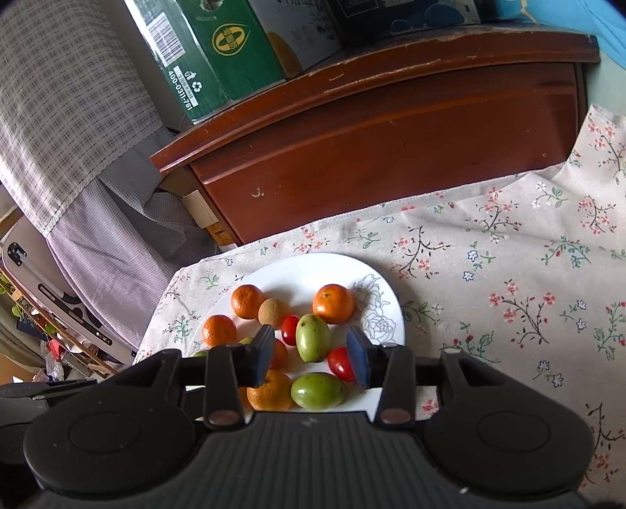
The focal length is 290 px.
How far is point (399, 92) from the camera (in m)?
0.213
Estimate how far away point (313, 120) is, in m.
0.245
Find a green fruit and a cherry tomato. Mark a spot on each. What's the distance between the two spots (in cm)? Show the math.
Green fruit: at (312, 343), depth ≈ 20.9 cm
Cherry tomato: at (339, 364), depth ≈ 18.7 cm
Difference in the image plane ≈ 2.0 cm
Depth difference = 20.9 − 18.7 = 2.2 cm
Total distance = √(difference in the image plane² + depth difference²) = √(2.0² + 2.2²) = 3.0 cm
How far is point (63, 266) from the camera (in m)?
0.473
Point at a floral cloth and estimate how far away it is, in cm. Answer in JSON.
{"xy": [508, 282], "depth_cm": 19.1}
